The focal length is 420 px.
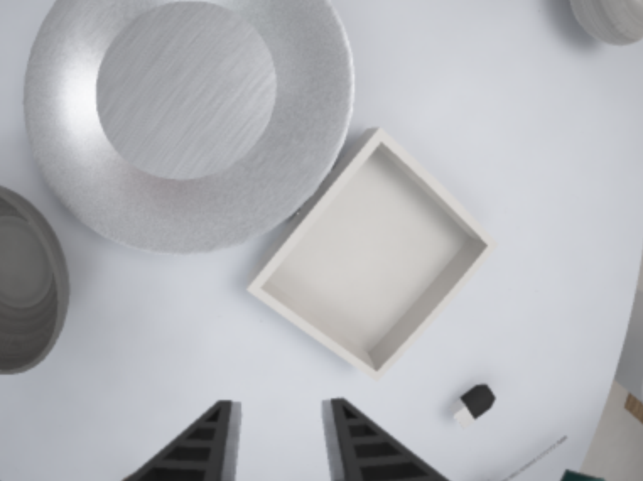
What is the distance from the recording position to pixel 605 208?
247 millimetres

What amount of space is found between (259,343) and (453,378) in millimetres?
130

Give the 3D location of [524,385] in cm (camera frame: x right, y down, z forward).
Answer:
(15.0, 10.3, 27.2)

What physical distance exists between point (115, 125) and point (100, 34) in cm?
4.9

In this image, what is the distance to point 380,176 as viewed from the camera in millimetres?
217

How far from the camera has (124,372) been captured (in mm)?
226

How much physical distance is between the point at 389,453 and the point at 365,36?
0.642 ft

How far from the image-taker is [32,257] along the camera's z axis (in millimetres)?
198

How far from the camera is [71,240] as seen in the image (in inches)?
8.01

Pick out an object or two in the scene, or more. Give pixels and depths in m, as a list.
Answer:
- plug [473, 404]: 0.250 m
- plate [188, 91]: 0.192 m
- tray [372, 255]: 0.227 m
- ball [613, 0]: 0.168 m

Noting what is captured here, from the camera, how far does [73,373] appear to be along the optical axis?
222 mm

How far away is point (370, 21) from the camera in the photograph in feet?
0.657

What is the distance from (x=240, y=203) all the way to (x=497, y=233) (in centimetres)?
15.0

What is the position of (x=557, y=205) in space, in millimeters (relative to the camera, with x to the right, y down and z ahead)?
(151, -24, 241)

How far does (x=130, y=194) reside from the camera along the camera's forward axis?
19.4cm
